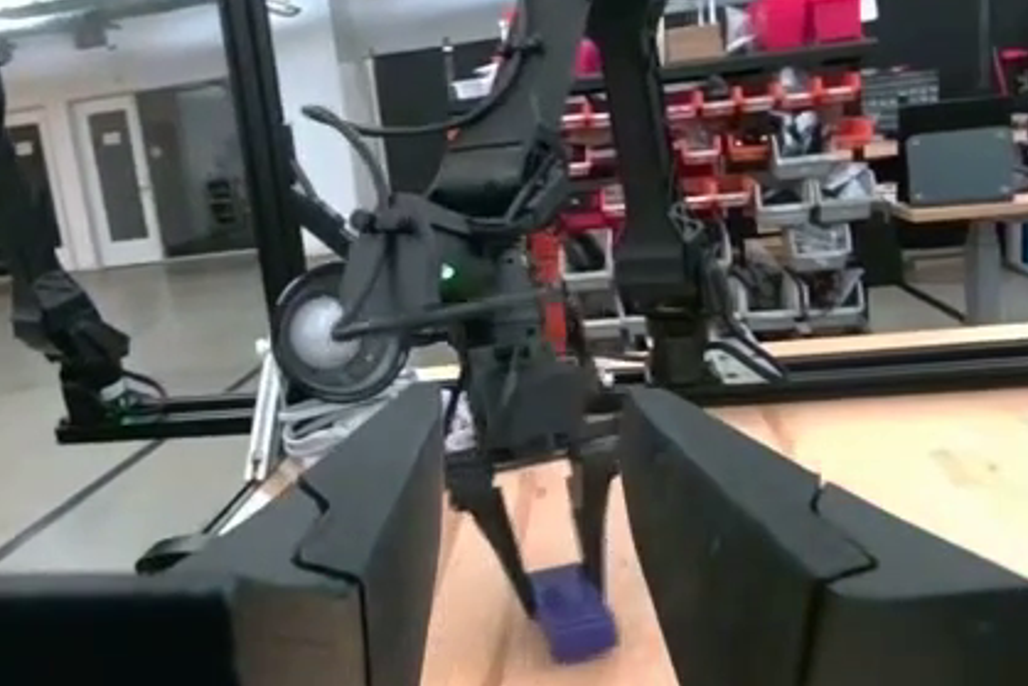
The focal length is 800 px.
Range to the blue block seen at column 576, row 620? 15.9 inches
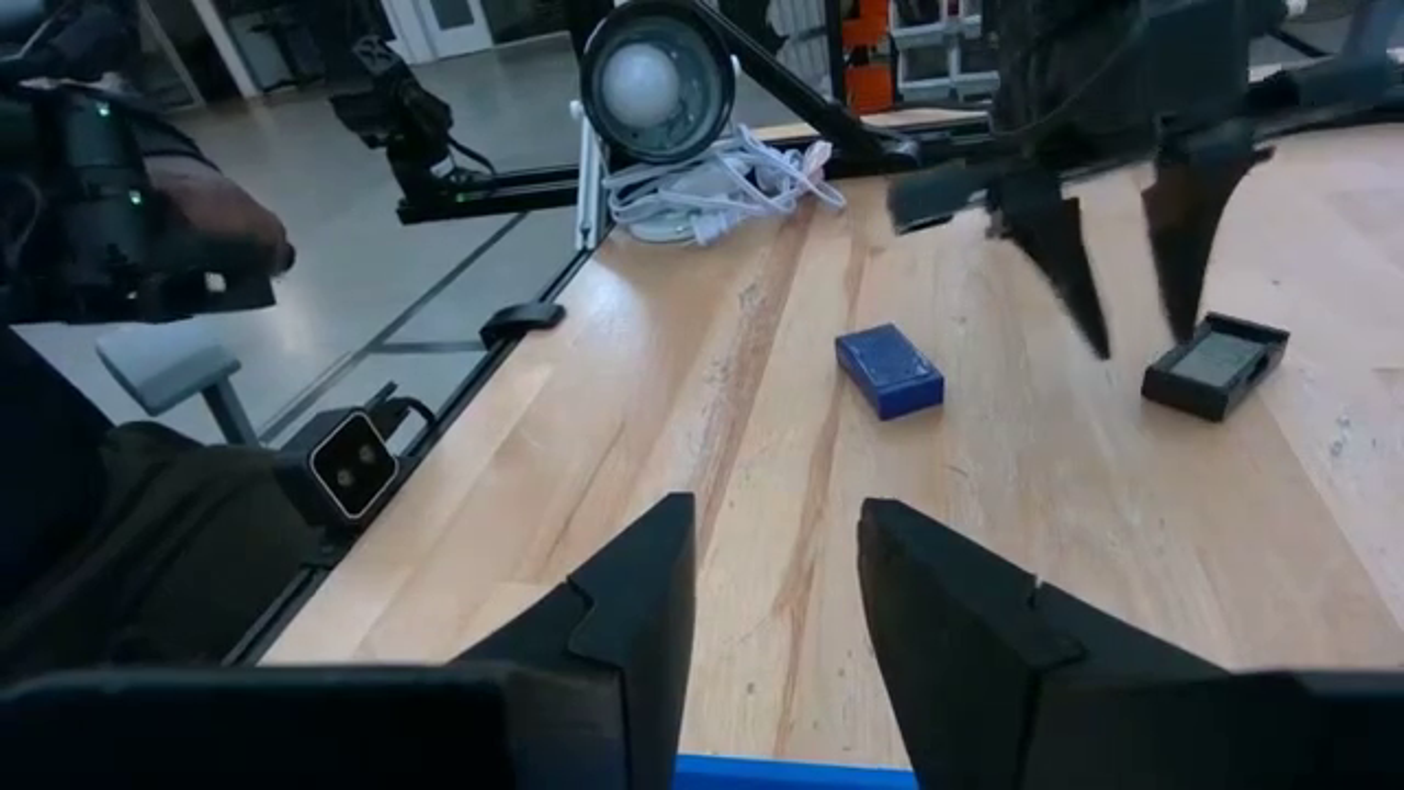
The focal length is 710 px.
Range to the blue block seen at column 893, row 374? 14.0 inches
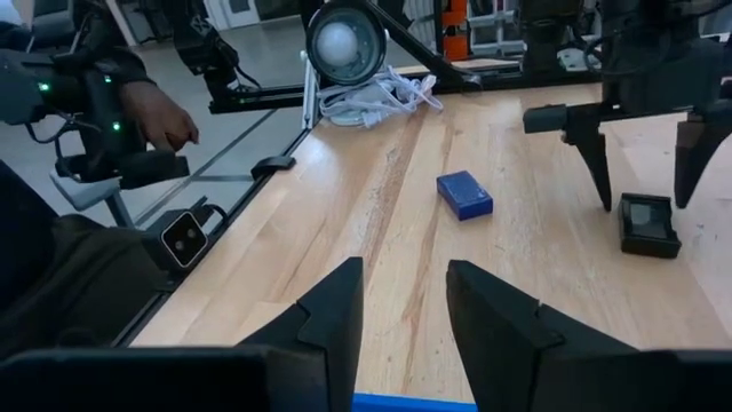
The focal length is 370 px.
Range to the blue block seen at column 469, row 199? 13.8 inches
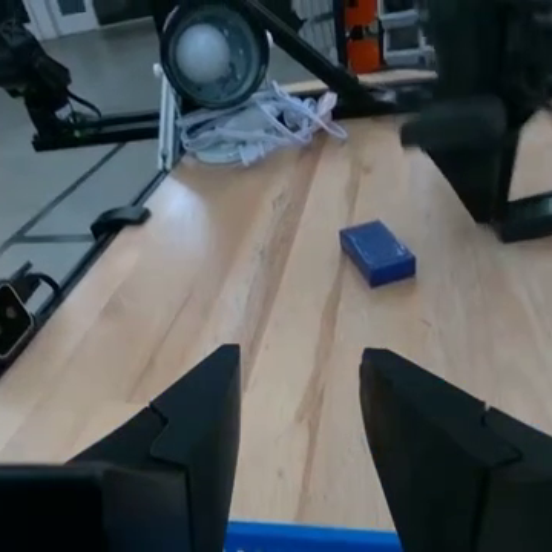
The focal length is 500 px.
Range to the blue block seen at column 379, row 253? 14.1 inches
